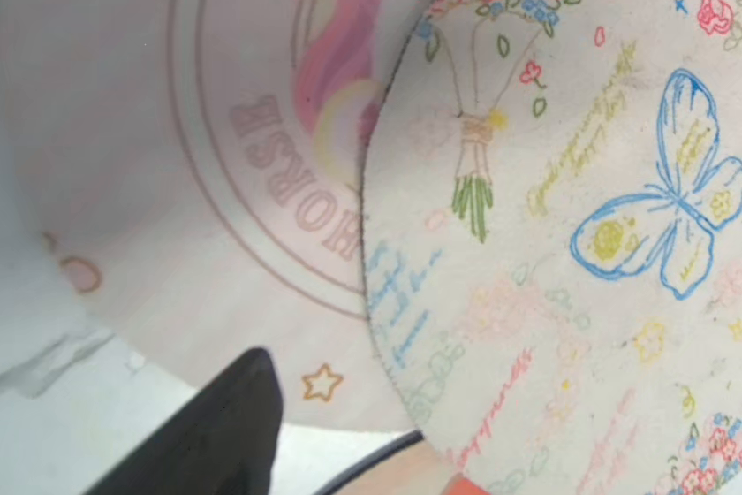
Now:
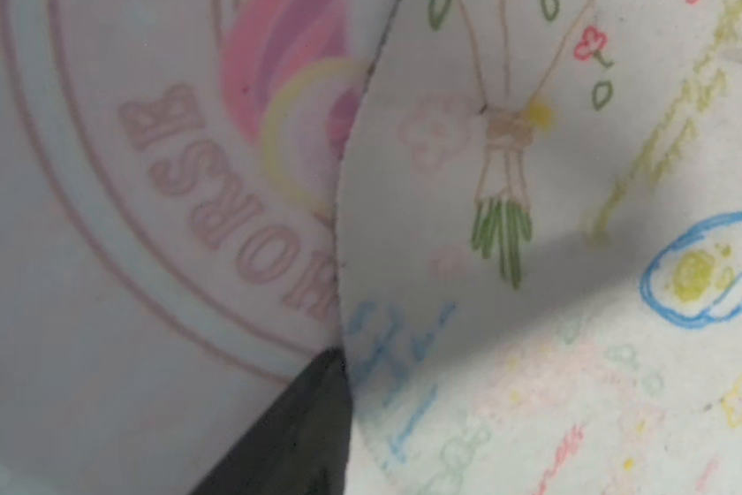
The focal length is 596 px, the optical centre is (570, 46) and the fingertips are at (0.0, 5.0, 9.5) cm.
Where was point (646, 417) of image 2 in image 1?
[577, 348]
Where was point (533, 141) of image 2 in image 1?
[493, 138]
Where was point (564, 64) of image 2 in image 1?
[513, 86]
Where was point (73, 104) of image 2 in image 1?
[204, 106]
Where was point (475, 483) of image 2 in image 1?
[453, 389]
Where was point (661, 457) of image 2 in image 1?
[590, 381]
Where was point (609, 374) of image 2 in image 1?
[549, 312]
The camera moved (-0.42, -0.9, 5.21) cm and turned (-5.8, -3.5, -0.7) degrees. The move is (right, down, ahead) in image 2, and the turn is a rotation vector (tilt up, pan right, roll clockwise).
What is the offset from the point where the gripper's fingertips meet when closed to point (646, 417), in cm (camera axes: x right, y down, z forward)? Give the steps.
Match in image 1: (577, 348)
Lens distortion: small
With the camera's turn undone = (577, 348) rotated by (5.8, 3.5, 0.7) degrees = (609, 277)
Shift in y = 277 − 417 = -140 px
Pixels from centre = 277 − 46 = 231 px
Depth = (focal length × move down − pixels from centre × move ahead) / shift = (596 × (-0.9) − 231 × 5.21) / (-140) = (-536.4 − 1203.51) / (-140) = -1739.91 / (-140) = 12.4 cm
Right of the camera ≈ 1.6 cm
Down from the camera ≈ 7.2 cm
Offset = (right, down, depth) − fingertips = (1.6, 7.2, 12.4) − (0.0, 5.0, 9.5) = (1.6, 2.2, 2.9) cm
Between the fingers? no
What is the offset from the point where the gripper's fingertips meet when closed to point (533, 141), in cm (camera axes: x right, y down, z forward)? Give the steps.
Match in image 1: (493, 138)
Lens distortion: small
With the camera's turn undone = (493, 138) rotated by (5.8, 3.5, 0.7) degrees = (530, 76)
Shift in y = 76 − 141 = -65 px
Pixels from centre = 76 − 46 = 30 px
Depth = (focal length × move down − pixels from centre × move ahead) / shift = (596 × (-0.9) − 30 × 5.21) / (-65) = (-536.4 − 156.3) / (-65) = -692.7 / (-65) = 10.7 cm
Right of the camera = (x − centre x) × depth / focal length = (533 − 570) × 10.7 / 596 = -0.7 cm
Down from the camera = (y − centre y) × depth / focal length = (141 − 46) × 10.7 / 596 = 1.7 cm
Offset = (right, down, depth) − fingertips = (-0.7, 1.7, 10.7) − (0.0, 5.0, 9.5) = (-0.7, -3.3, 1.2) cm
Between the fingers? no
